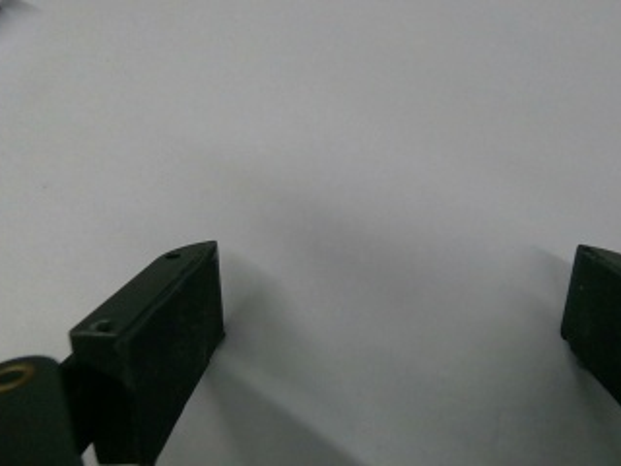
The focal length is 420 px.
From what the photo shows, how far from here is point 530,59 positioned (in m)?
0.139

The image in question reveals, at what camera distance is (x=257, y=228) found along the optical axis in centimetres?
11.6

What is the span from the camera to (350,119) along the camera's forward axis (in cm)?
13.2

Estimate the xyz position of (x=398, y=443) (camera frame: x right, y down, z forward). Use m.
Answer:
(0.019, 0.046, 0.090)

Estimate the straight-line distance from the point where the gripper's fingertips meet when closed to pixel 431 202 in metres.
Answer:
0.021

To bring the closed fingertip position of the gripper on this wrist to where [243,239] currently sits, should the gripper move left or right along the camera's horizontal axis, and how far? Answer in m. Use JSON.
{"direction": "left", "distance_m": 0.037}

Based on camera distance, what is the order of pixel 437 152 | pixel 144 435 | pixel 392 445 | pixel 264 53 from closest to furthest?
1. pixel 144 435
2. pixel 392 445
3. pixel 437 152
4. pixel 264 53

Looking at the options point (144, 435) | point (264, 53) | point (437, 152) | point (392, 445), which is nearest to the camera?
point (144, 435)

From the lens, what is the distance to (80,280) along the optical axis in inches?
4.43

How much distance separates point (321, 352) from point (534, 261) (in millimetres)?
60

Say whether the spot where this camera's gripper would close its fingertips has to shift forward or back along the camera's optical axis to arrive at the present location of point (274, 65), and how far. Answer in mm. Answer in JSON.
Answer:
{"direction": "forward", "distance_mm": 35}

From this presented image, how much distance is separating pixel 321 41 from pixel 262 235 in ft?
0.258

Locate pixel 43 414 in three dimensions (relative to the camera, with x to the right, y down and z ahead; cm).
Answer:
(-3.1, 2.1, 5.2)

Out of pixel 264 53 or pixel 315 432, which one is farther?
pixel 264 53

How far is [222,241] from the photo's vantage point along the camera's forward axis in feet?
0.380

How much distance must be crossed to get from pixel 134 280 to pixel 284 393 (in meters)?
0.044

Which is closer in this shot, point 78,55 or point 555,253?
point 555,253

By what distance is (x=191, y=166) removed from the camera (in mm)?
127

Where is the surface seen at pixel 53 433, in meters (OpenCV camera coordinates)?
(-0.028, 0.022, 0.049)

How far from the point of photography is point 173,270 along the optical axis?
0.249 ft

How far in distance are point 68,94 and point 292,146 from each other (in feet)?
0.256

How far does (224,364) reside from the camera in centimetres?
10.1

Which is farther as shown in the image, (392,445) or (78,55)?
(78,55)

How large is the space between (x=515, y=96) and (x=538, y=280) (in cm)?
6.4

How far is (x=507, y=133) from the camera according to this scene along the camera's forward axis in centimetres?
12.5

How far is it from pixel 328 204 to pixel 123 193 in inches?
2.30

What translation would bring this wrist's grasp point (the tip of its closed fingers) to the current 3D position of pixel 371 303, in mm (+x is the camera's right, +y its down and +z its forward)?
(-4, 11, -6)
